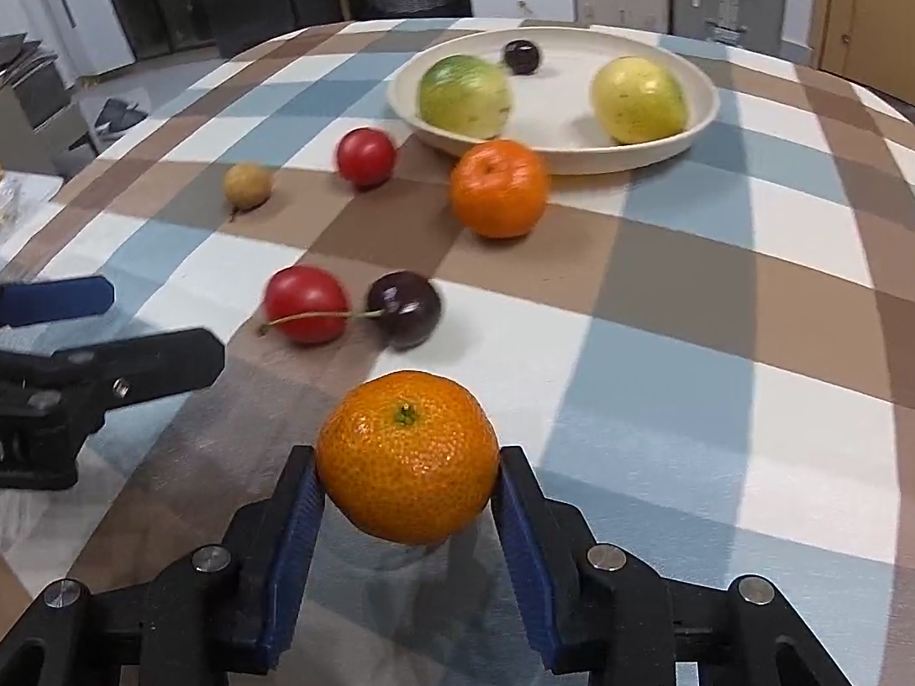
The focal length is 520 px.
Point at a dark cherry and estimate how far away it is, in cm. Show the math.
Location: (407, 302)
Edge pixels: (383, 275), (428, 337)
Apparent span = √((428 - 383)² + (337 - 275)²) = 77 px
True span ≈ 2.6 cm
Distance from the camera = focal length × true span / apparent span = 520 × 2.6 / 77 = 17.6 cm
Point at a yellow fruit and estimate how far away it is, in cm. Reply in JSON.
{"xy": [635, 93], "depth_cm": 21.2}
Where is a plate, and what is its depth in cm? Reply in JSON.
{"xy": [551, 120], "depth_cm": 27.5}
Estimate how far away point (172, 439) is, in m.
0.177
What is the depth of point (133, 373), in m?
0.119
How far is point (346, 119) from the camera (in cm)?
32.2
